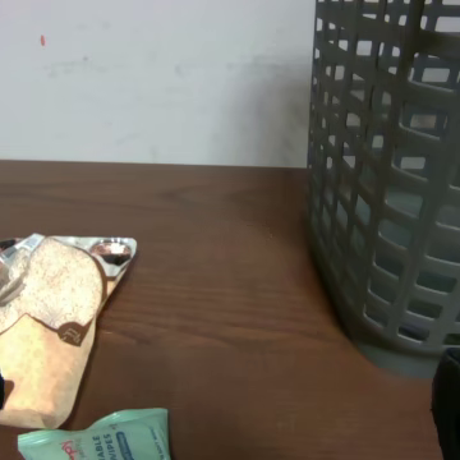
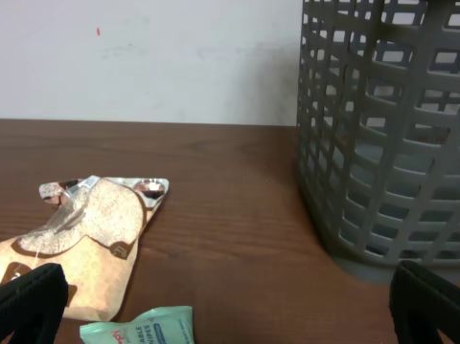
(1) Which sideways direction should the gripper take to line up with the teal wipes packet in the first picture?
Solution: left
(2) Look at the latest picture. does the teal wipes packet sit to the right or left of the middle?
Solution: left
